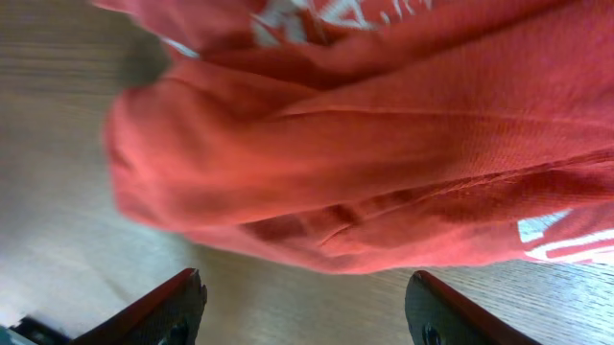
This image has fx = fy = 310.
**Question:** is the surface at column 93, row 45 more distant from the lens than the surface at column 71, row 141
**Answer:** No

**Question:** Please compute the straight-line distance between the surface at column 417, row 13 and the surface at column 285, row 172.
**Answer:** 63 mm

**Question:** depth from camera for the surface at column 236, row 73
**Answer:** 108 mm

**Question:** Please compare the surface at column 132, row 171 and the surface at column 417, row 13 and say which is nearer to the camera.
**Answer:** The surface at column 417, row 13

